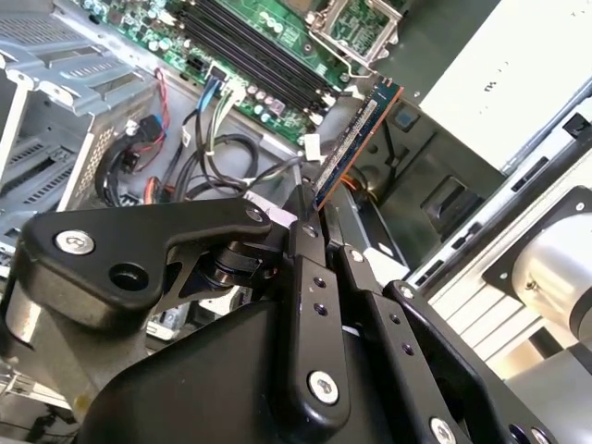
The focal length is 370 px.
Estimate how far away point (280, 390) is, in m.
0.062
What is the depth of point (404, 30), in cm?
30.1
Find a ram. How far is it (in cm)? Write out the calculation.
Position in the image: (356, 129)
Edges: (316, 193), (393, 82)
Size in the image = √((393 − 316)² + (193 − 82)²) = 135 px
Actual size ≈ 5.0 cm
Distance from the camera = focal length × actual size / size in the image = 370 × 5.0 / 135 = 13.7 cm
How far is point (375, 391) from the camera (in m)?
0.076
